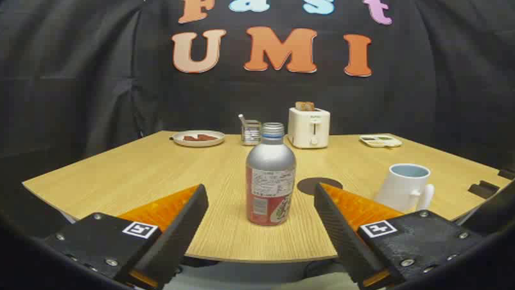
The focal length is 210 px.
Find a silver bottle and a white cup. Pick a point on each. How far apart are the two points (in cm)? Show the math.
Silver bottle: at (270, 175), depth ≈ 22.5 cm
White cup: at (406, 188), depth ≈ 22.3 cm
Difference in the image plane ≈ 20.0 cm
Depth difference = 22.5 - 22.3 = 0.2 cm
Total distance = √(difference in the image plane² + depth difference²) = √(20.0² + 0.2²) = 20.0 cm
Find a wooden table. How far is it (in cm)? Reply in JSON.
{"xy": [148, 174], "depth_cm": 42.3}
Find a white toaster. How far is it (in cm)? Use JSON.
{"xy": [309, 126], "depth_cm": 64.9}
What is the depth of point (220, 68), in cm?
91.2
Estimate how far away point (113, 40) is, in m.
0.808
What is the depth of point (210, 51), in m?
0.906
